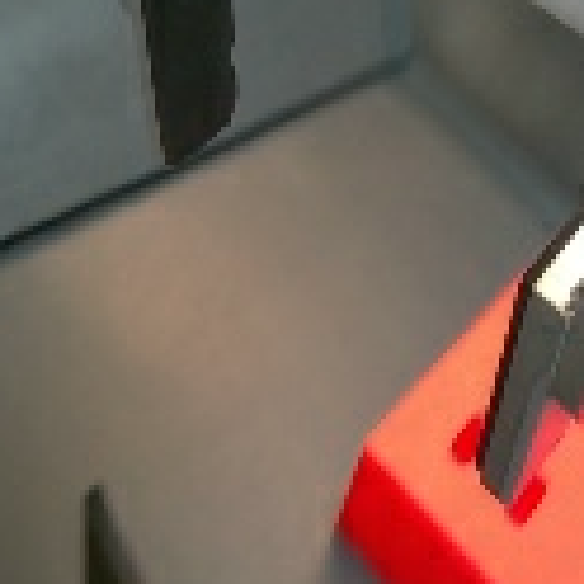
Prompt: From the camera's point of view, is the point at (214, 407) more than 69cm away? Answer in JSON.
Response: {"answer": false}

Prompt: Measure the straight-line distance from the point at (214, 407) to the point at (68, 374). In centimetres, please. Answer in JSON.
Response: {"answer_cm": 7}

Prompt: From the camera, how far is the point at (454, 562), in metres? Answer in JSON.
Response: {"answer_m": 0.30}

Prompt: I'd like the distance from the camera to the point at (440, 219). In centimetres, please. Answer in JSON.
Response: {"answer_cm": 51}

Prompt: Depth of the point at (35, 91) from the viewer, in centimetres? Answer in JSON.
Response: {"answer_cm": 41}

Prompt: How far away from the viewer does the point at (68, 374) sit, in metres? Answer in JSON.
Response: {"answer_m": 0.36}

